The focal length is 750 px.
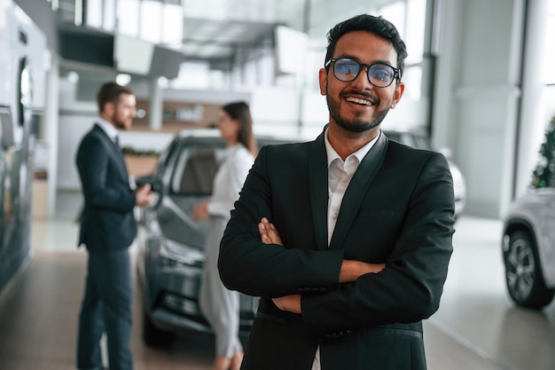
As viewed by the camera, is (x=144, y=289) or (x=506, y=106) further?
(x=506, y=106)

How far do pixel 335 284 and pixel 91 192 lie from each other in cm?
247

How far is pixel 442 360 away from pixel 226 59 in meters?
14.8

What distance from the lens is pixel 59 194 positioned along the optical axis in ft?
56.5

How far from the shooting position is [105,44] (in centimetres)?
1288

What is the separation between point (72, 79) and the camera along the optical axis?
18.0m

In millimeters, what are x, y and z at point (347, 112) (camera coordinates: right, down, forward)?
(165, -173, 1770)

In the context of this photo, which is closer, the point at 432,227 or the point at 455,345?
the point at 432,227

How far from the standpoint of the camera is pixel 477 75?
17.8 meters

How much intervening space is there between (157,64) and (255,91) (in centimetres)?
432

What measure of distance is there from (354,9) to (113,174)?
1646 centimetres

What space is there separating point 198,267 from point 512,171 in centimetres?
1249

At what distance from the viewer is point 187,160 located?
5609 millimetres

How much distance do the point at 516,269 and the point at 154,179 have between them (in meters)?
3.38

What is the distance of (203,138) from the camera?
5.71 metres

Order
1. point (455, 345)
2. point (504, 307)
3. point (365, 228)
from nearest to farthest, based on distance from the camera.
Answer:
point (365, 228) < point (455, 345) < point (504, 307)

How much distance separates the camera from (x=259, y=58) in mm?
19297

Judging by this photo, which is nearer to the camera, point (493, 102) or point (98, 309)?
point (98, 309)

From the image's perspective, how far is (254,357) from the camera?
182 cm

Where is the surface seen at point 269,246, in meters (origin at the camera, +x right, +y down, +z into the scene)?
(-0.02, 0.15, 1.80)

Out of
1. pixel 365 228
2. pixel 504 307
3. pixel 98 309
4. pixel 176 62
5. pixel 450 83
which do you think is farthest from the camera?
pixel 450 83

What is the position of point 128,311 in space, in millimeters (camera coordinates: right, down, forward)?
(-796, 676, 3975)

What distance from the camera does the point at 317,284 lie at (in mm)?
1722
